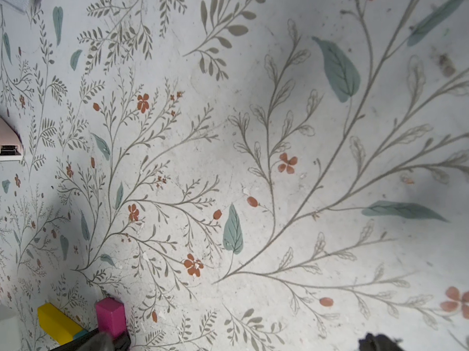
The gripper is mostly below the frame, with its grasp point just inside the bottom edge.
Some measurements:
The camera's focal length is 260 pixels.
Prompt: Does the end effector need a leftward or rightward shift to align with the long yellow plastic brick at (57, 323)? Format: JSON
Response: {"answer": "left"}

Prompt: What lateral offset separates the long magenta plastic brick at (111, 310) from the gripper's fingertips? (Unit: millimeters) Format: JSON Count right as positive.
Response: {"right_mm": -137}

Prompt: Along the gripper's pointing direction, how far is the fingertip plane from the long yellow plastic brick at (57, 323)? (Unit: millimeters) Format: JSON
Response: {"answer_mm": 169}

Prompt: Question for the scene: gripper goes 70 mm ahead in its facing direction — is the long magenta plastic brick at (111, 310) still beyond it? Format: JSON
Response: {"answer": true}

